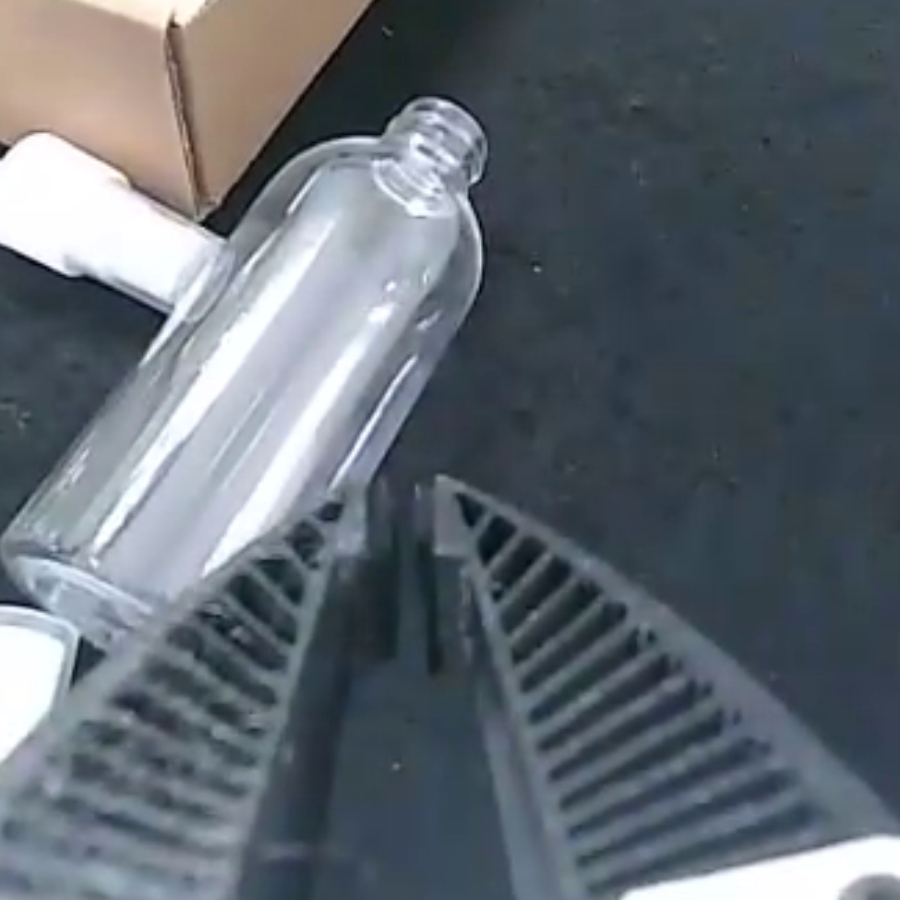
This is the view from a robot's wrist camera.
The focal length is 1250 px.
What is the length of the bottle seen at (272, 394) at its widest or tallest, whichever is longer?

Around 10.7 cm

width of the bottle seen at (272, 394)?

Around 4.0 cm

If I'm looking through this camera, how far away is the bottle seen at (272, 394)?

Around 18.7 cm

